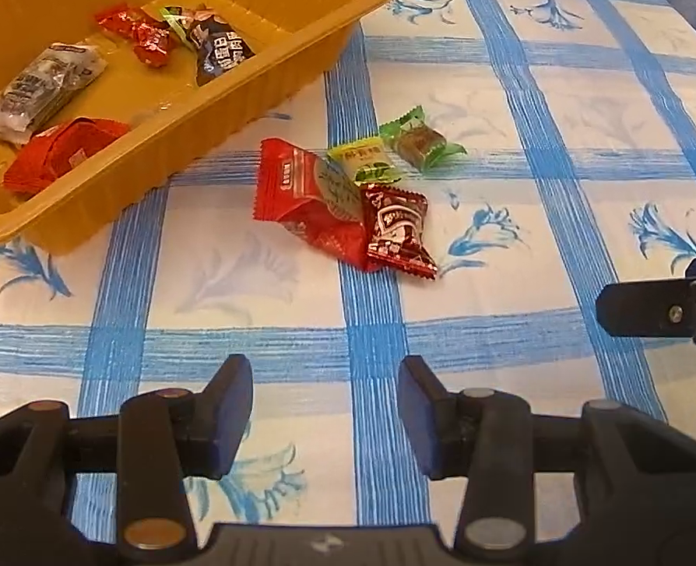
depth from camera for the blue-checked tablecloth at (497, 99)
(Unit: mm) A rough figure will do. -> 355 mm
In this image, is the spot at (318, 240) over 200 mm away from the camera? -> yes
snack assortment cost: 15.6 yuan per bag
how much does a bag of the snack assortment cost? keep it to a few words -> 15.6 yuan per bag
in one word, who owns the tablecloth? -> unknown
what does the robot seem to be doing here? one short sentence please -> it seems to be moving small wrapped snacks between the table and a bin.
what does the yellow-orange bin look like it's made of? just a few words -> looks like plastic
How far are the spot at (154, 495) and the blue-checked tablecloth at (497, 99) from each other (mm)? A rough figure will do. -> 343 mm
